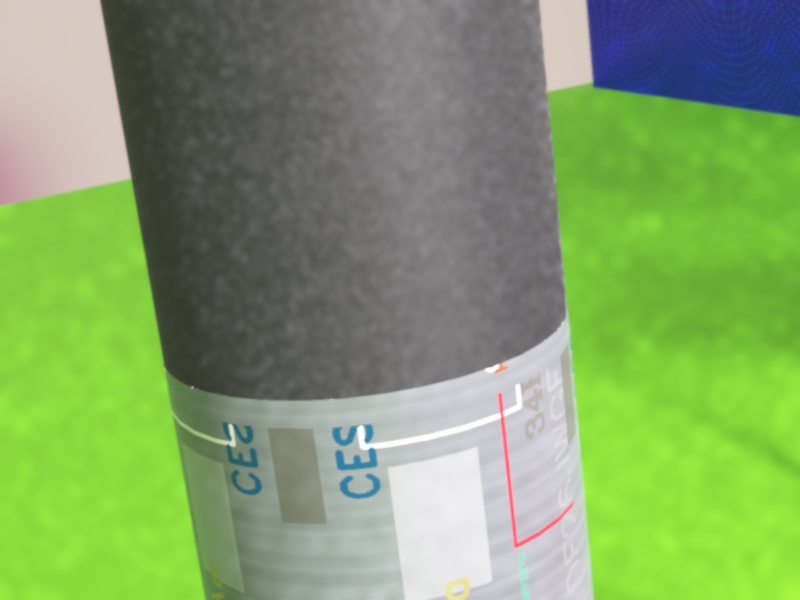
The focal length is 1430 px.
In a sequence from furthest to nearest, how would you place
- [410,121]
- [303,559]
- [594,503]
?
[594,503] > [303,559] > [410,121]

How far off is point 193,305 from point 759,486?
1.780 meters

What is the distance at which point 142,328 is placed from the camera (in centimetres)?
304.0

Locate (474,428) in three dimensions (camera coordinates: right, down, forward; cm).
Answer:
(1.4, 2.5, 27.8)

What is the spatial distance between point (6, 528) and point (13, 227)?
7.245ft

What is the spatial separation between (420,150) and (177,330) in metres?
0.064

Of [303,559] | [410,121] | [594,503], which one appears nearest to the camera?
[410,121]

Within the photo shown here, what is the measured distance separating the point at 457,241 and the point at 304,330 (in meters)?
0.033

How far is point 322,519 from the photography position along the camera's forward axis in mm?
279

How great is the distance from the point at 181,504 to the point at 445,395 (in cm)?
191.1

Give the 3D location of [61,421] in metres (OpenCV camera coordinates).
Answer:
(-0.600, 0.215, 2.544)

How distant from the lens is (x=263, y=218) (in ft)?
0.863

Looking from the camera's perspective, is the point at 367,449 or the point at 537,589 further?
the point at 537,589

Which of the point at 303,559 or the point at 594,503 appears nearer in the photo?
the point at 303,559

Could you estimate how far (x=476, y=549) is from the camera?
0.284 metres

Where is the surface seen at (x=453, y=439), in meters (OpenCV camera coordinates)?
(0.010, 0.027, 0.277)

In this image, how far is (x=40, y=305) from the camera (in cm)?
331.8

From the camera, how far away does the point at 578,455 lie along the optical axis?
1.021 feet

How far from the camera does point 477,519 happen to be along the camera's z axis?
283mm

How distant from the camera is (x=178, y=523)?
2.070 m

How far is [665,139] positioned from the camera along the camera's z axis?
4.286 m

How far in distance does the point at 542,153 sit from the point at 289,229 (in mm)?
56

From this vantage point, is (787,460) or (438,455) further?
(787,460)
